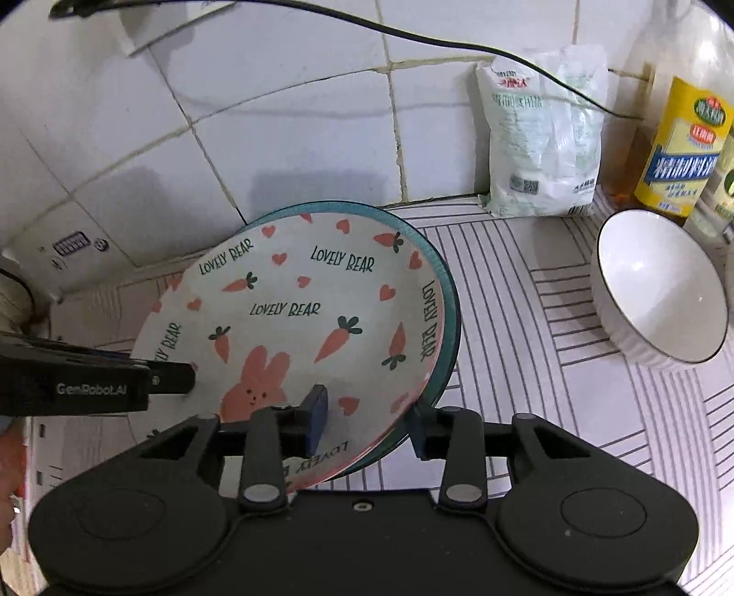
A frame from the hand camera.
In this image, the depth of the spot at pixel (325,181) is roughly 25 cm.
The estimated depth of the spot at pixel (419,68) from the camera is 17 cm.
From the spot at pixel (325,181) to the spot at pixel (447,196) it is 10 cm.
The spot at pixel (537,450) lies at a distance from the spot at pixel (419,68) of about 22 cm.
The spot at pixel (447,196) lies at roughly 27 cm from the camera.
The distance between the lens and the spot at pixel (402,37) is 15 cm.
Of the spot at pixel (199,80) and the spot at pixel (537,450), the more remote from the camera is the spot at pixel (199,80).
